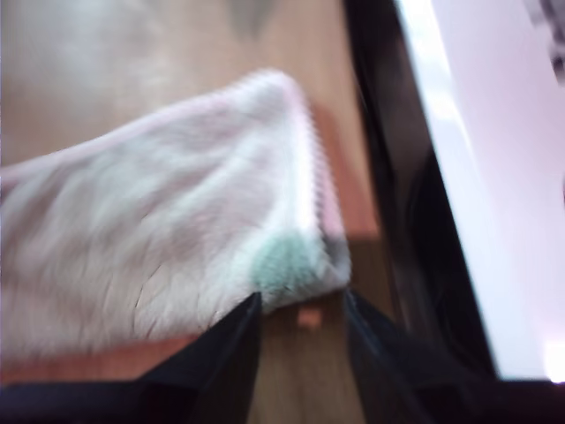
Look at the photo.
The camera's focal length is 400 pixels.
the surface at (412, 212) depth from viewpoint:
20cm.
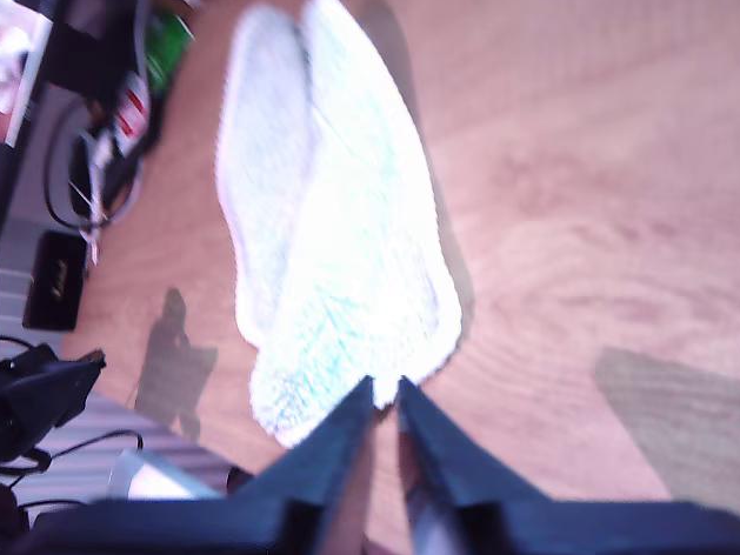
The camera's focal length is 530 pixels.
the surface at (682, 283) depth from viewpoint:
14cm.
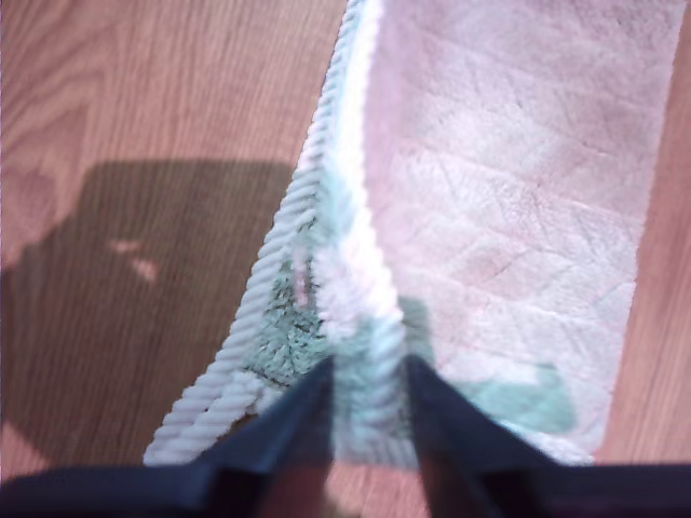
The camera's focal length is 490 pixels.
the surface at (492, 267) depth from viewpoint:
18cm.
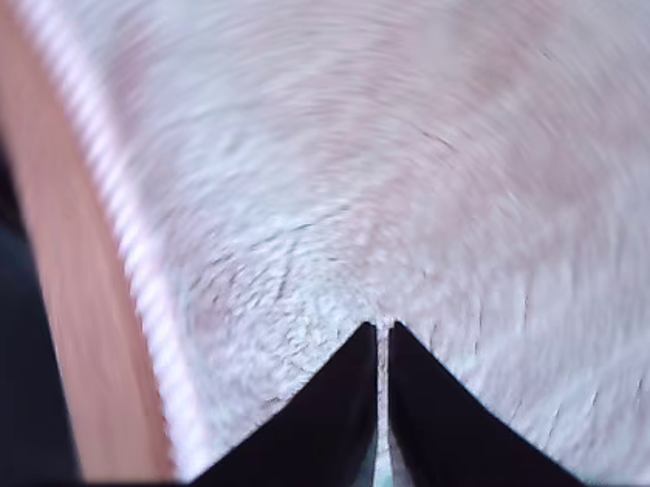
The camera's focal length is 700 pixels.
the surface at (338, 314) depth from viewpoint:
21cm.
